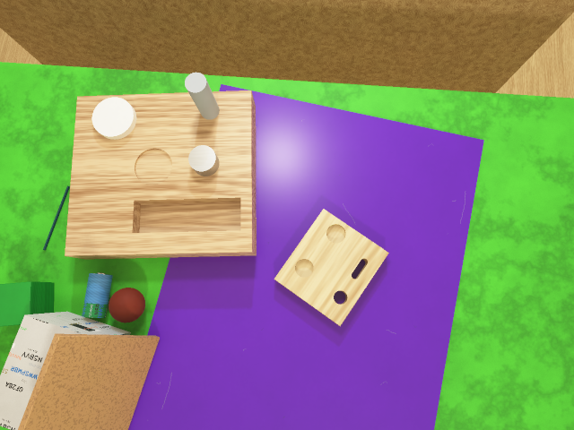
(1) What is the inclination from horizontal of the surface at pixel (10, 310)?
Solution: 0 deg
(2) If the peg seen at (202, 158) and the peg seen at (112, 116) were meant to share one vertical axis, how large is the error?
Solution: 12.2 cm
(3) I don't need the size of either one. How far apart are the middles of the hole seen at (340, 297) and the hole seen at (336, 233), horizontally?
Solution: 7.3 cm
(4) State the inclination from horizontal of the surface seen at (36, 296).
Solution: 90 deg
